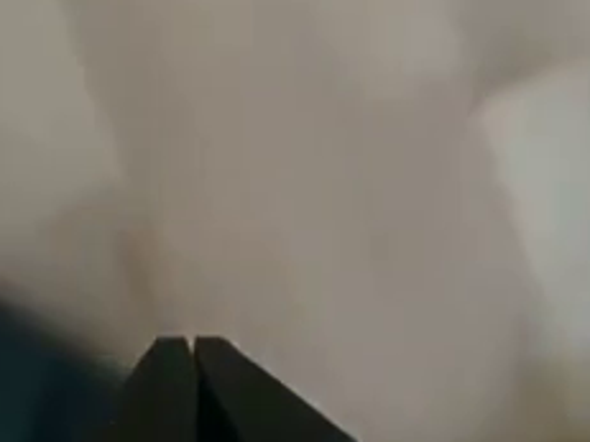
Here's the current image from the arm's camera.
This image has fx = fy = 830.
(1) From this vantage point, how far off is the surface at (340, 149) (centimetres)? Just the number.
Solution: 35.7
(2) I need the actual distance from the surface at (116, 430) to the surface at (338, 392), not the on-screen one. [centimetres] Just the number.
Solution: 31.3
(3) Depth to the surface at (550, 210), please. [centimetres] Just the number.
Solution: 36.6
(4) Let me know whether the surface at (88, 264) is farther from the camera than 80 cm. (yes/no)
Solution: no
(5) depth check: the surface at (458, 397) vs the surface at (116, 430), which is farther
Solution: surface at (458, 397)
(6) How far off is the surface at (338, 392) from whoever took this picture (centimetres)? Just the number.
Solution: 37.9
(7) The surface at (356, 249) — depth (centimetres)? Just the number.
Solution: 36.6
